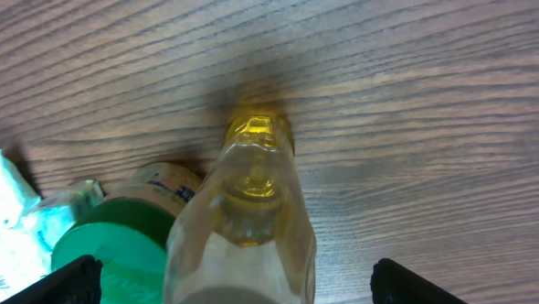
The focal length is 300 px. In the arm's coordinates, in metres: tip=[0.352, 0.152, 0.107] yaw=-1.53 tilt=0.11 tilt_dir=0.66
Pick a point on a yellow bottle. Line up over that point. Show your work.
Yellow bottle: at (239, 284)
Spot straight below the gripper: (255, 159)
Offset right in the image: about 0.001 m
Offset up in the image: about 0.018 m, after correcting for the viewing angle (in raw pixels, the point is below the landing spot)
Image right, in the arm's axes = (cos(yaw), sin(yaw)) = (cos(-1.53), sin(-1.53)) = (0.041, -0.999)
Image up, in the arm's axes = (-sin(yaw), cos(yaw)) = (0.999, 0.041)
Move = offset right * image right + offset up * image up = 0.001 * (0.041, -0.999) + 0.018 * (0.999, 0.041) = (0.018, 0.000) m
Target = tip + move = (0.352, 0.152) + (0.018, 0.000) = (0.370, 0.152) m
Length of the move = sqrt(0.018^2 + 0.000^2) = 0.018 m
Lined up to begin with (within 0.02 m)? 0.018 < 0.02, so yes
